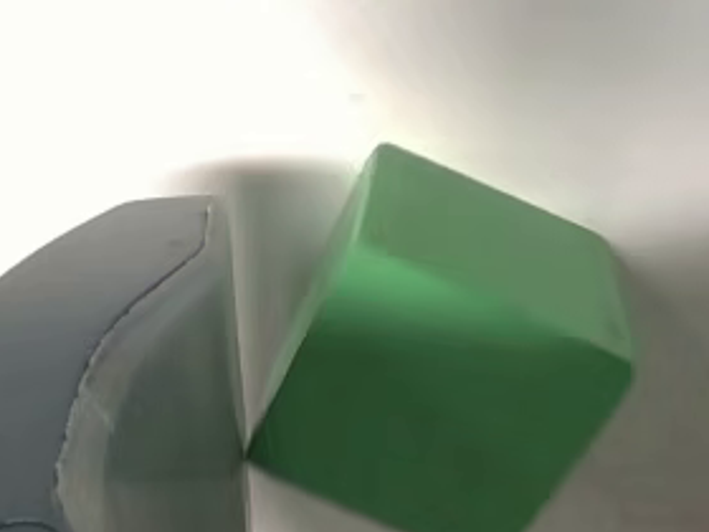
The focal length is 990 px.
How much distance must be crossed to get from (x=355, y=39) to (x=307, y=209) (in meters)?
0.03

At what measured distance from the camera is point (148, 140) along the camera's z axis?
164 mm

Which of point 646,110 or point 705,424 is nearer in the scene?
point 646,110

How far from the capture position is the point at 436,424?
0.406 feet

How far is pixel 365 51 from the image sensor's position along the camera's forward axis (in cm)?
15.4

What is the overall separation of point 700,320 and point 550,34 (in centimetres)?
5.4

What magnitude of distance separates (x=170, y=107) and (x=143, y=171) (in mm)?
13

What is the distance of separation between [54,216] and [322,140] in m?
0.05

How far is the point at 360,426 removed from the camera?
0.12m

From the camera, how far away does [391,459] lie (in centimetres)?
12.6

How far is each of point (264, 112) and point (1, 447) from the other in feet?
0.30

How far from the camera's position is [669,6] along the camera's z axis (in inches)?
5.82

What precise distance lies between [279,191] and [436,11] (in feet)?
0.12

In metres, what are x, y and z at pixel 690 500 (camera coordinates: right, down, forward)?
(0.059, 0.042, 0.185)

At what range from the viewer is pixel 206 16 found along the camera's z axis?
0.15 m

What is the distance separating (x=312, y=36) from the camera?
15.4cm

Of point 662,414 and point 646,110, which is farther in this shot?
point 662,414

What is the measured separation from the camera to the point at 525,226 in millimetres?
149

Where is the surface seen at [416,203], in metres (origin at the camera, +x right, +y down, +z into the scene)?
(0.008, -0.008, 0.139)

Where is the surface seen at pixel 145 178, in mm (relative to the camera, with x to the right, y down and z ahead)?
(-36, -15, 167)
